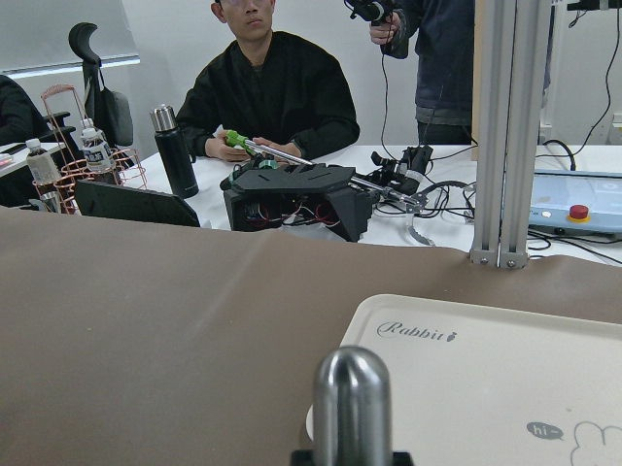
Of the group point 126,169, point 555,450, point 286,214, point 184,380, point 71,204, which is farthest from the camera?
point 126,169

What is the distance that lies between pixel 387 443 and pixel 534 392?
36.8 centimetres

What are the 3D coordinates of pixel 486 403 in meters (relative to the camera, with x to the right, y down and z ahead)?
(0.162, 0.160, 0.419)

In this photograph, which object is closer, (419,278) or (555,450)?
(555,450)

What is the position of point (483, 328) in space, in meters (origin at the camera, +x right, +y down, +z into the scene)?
(0.191, 0.108, 0.501)

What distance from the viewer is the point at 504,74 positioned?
1.550 feet

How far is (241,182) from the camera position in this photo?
0.94m

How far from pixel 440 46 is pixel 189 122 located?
2.811 feet

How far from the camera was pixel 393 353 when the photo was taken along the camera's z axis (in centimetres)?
48.9

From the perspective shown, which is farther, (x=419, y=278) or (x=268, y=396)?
(x=419, y=278)

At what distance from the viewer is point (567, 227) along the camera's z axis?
31.36 inches

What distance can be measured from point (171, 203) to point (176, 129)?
37.1 centimetres

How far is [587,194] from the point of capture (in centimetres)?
87.1

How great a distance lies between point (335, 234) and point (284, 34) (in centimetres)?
78.0

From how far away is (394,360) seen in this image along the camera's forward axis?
48.1cm

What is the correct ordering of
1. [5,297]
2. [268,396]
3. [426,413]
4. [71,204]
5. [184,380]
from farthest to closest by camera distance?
[71,204] > [5,297] > [184,380] > [268,396] > [426,413]

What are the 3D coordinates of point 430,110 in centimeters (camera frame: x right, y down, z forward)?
(40.6, -41.9, 154.9)

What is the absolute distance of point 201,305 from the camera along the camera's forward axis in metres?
0.62

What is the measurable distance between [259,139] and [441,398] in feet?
3.35

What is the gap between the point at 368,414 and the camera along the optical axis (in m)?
0.12

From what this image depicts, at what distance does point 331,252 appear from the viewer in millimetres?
684

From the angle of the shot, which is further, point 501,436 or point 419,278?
point 419,278

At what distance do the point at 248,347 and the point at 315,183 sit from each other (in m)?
0.42
